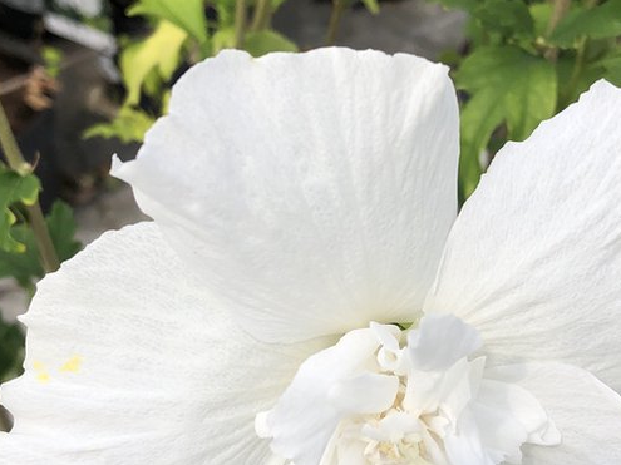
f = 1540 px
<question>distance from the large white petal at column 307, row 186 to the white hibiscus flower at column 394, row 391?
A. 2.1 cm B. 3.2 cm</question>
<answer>B.</answer>
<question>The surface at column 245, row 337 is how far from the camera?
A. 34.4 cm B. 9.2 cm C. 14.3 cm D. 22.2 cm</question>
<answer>D.</answer>
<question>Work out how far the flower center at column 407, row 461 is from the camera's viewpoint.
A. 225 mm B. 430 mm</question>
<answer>A.</answer>
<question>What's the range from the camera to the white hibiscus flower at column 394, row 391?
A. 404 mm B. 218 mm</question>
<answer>B.</answer>
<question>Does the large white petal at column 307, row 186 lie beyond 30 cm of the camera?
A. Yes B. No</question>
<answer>B.</answer>
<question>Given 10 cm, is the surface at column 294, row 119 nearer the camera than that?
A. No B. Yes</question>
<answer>A.</answer>
